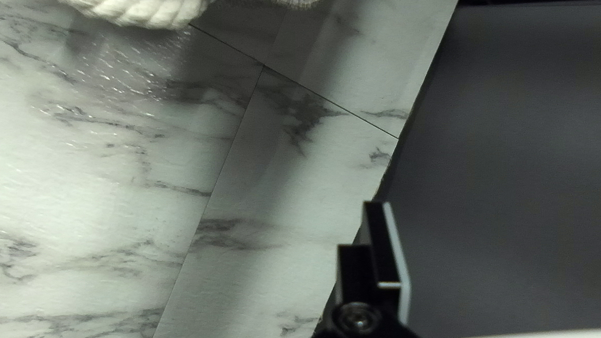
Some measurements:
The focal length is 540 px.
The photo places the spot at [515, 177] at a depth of 41.5 cm.
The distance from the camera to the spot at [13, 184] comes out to 33.2 cm.
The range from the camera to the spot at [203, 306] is 42.1 cm.
